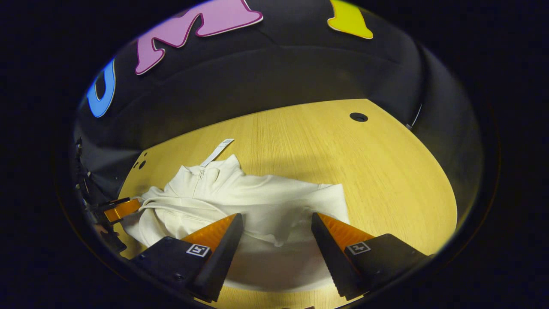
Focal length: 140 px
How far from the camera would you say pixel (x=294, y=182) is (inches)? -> 8 in.
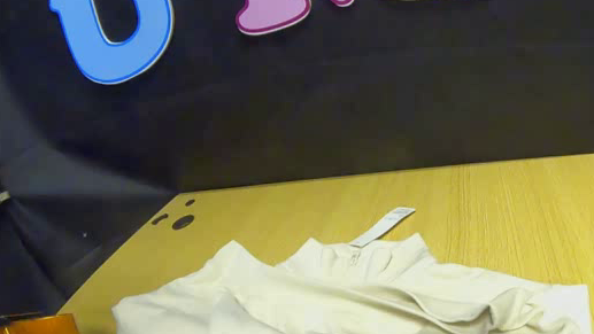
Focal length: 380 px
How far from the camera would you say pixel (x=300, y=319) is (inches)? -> 15 in.
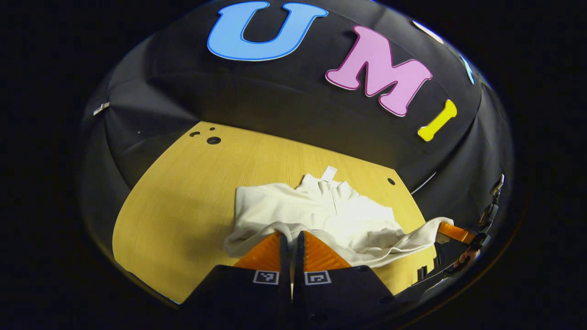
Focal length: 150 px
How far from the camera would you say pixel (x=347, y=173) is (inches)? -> 22 in.
